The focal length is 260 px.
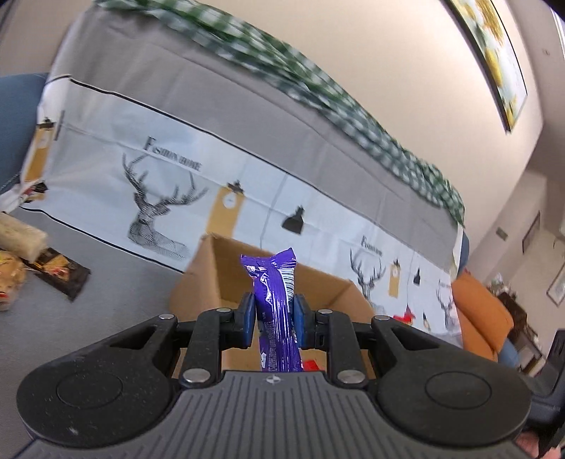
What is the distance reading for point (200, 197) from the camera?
52.4 centimetres

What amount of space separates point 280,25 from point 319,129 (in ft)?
1.13

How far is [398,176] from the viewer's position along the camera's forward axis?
77.7 centimetres

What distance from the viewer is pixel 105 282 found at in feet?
0.98

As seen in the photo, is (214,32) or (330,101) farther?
(330,101)

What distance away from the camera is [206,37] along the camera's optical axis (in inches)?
15.77

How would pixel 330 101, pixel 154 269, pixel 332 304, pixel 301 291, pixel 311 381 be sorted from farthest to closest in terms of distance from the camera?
pixel 330 101
pixel 332 304
pixel 301 291
pixel 154 269
pixel 311 381

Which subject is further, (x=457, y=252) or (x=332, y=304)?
(x=457, y=252)

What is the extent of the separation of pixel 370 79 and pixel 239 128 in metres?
0.53

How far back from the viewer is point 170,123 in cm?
46.0

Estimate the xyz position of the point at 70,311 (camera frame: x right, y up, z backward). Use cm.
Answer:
(-24.0, -8.8, -23.0)

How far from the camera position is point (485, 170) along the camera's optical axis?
1.18m

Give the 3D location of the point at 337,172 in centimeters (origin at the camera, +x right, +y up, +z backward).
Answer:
(16.2, 16.8, -66.0)

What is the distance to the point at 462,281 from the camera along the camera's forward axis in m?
1.15

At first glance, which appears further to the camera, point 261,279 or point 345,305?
point 345,305

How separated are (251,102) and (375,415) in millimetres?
574

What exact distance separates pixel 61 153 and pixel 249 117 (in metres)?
0.40

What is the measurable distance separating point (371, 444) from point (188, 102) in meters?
0.56

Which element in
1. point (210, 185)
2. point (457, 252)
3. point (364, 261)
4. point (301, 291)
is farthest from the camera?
point (457, 252)

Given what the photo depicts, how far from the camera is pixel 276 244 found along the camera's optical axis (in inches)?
24.23

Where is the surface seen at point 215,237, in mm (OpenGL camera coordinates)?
(-73, -1, -317)

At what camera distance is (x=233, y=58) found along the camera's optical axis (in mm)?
448

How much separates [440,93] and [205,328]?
1213 millimetres
